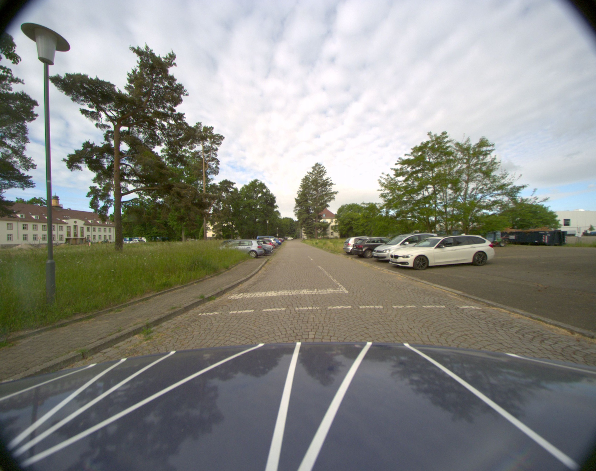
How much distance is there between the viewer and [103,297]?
4.94m

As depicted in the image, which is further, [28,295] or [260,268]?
[260,268]

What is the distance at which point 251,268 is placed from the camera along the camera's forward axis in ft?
36.6

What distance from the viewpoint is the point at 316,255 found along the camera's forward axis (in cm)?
1864

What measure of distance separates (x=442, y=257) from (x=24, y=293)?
501 inches

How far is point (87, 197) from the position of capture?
49360mm

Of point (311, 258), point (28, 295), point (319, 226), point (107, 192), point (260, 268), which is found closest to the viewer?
point (28, 295)

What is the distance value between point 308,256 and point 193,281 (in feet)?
37.3

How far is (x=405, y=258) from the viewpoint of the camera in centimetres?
934

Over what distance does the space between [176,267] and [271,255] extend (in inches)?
465

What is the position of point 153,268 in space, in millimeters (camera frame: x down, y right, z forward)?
(1040, -4880, 6986)

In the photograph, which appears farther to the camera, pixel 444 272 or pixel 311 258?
pixel 311 258

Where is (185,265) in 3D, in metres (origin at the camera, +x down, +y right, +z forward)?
(1.00, -4.08, 7.50)

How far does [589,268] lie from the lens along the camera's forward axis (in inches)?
325

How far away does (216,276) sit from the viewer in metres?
8.57

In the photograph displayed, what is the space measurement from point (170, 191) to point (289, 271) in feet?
40.1

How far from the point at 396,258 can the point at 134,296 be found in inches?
385

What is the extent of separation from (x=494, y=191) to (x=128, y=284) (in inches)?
1016

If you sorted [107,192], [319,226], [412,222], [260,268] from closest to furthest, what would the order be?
[260,268] → [412,222] → [107,192] → [319,226]

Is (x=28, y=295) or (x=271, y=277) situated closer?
(x=28, y=295)

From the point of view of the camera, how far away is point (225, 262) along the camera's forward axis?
10.9 metres

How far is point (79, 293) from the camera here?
4.53 metres

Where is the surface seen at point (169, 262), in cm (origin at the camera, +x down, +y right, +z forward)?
(87, -468, 757)
